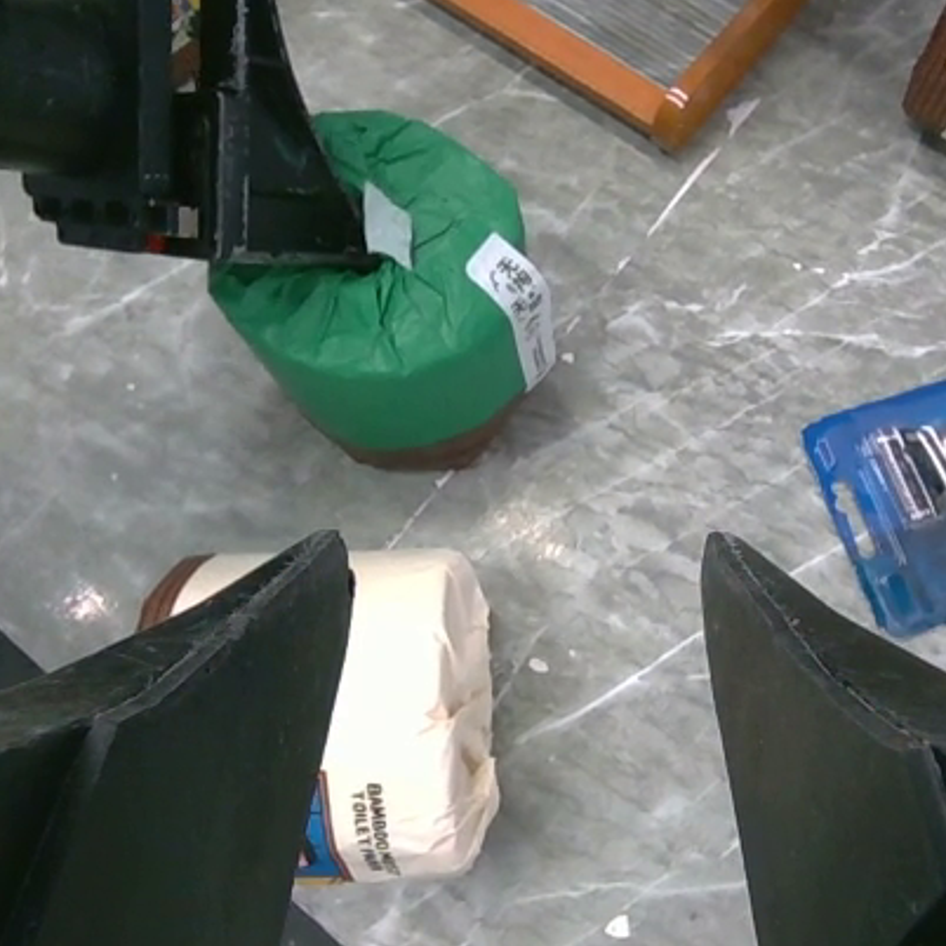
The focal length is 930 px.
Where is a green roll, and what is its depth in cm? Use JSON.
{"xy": [408, 354], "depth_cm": 31.8}
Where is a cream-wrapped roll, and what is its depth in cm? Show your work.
Pixel: (408, 794)
Edges: (391, 879), (446, 552)
Apparent span = √((446 − 391)² + (879 − 552)²) = 332 px
Actual span ≈ 10.8 cm
Distance from the camera = focal length × actual span ÷ apparent span = 930 × 10.8 ÷ 332 = 30.3 cm
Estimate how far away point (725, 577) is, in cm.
12.6
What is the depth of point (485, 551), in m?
0.412
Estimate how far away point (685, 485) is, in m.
0.419
